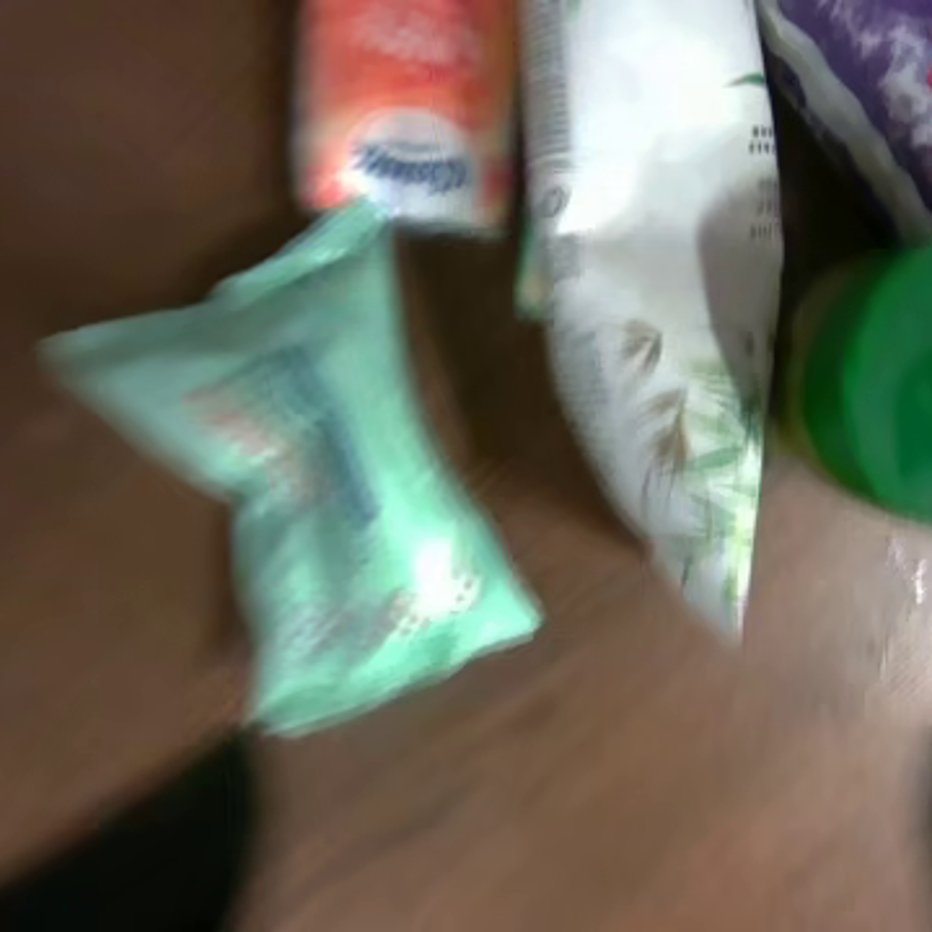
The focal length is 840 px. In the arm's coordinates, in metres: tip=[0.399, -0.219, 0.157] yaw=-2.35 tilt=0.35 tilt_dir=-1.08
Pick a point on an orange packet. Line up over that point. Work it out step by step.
Orange packet: at (407, 60)
Where the gripper would land: (534, 523)
Gap right in the picture ≈ -0.033 m
Gap up in the picture ≈ 0.125 m
Picture right, in the arm's axes = (cos(yaw), sin(yaw)) = (cos(-2.35), sin(-2.35)) = (-0.703, -0.711)
Picture up, in the arm's axes = (-sin(yaw), cos(yaw)) = (0.711, -0.703)
Move = gap right × picture right + gap up × picture up = -0.033 × (-0.703, -0.711) + 0.125 × (0.711, -0.703) = (0.112, -0.064) m
Target = tip + move = (0.399, -0.219) + (0.112, -0.064) = (0.511, -0.283) m
Distance to move = √(0.112² + (-0.064)²) = 0.129 m
Already lined up (within 0.02 m)? 0.129 ≥ 0.02, so no
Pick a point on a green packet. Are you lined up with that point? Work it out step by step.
Green packet: at (252, 384)
Where the gripper would land: (534, 523)
Gap right in the picture ≈ -0.072 m
Gap up in the picture ≈ 0.043 m
Picture right, in the arm's axes = (cos(yaw), sin(yaw)) = (cos(-2.35), sin(-2.35)) = (-0.703, -0.711)
Picture up, in the arm's axes = (-sin(yaw), cos(yaw)) = (0.711, -0.703)
Move = gap right × picture right + gap up × picture up = -0.072 × (-0.703, -0.711) + 0.043 × (0.711, -0.703) = (0.081, 0.021) m
Target = tip + move = (0.399, -0.219) + (0.081, 0.021) = (0.480, -0.198) m
Distance to move = √(0.081² + 0.021²) = 0.084 m
Lined up (within 0.02 m)? 0.084 ≥ 0.02, so no
